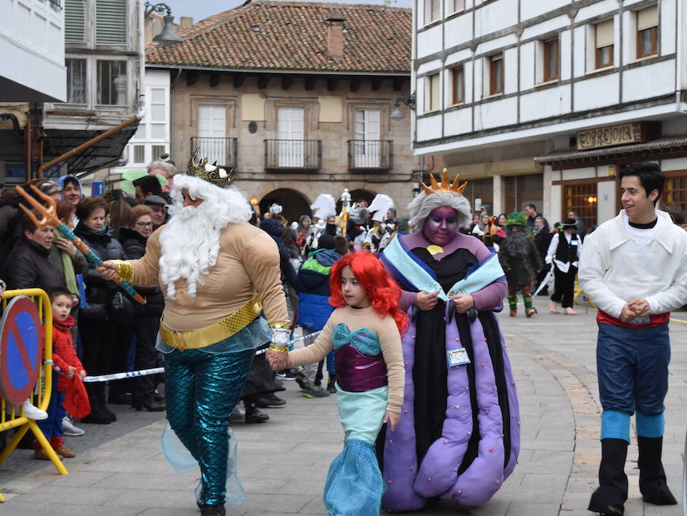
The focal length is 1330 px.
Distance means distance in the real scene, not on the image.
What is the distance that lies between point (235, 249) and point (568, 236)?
1873 cm

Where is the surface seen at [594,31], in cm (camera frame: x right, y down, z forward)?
(634, -571, 3374)

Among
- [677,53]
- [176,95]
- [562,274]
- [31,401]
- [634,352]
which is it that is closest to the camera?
[634,352]

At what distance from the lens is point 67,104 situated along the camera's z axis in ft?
87.3

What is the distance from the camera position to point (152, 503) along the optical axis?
736cm

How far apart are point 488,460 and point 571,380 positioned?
6.28 m

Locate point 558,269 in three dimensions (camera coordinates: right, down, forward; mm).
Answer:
(3892, 209, 24049)

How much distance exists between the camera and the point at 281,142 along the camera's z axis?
173 feet

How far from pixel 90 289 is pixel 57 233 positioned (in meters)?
3.15

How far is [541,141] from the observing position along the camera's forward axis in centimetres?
3797

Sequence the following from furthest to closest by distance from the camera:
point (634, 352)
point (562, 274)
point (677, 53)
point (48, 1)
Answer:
1. point (677, 53)
2. point (562, 274)
3. point (48, 1)
4. point (634, 352)

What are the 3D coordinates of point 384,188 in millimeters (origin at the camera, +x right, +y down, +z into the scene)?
(1665, -2764, 53566)

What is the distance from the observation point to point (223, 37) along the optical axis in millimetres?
53577

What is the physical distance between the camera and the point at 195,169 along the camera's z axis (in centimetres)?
726

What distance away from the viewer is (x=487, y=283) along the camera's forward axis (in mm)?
7139

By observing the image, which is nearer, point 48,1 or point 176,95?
point 48,1

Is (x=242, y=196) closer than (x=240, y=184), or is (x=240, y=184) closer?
(x=242, y=196)

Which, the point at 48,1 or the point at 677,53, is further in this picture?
the point at 677,53

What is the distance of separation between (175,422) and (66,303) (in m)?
2.73

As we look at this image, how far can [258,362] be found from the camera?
10.8 m

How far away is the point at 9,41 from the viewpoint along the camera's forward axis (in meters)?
15.3

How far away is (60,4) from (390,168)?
3585cm

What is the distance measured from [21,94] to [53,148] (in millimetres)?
12076
